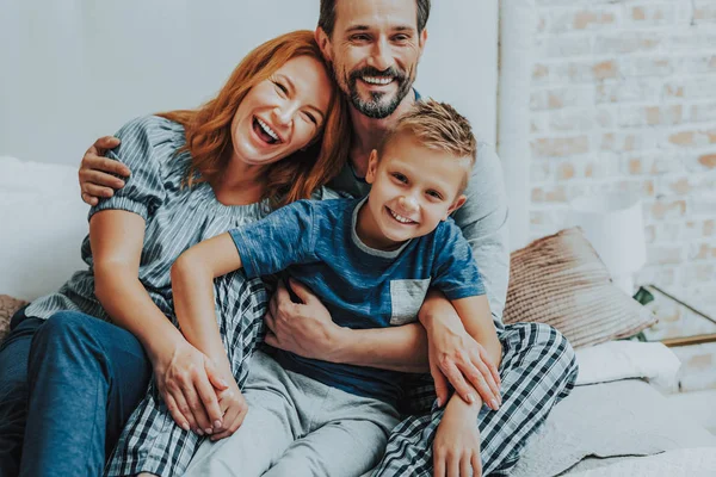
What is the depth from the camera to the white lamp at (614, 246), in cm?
216.0
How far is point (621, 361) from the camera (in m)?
1.775
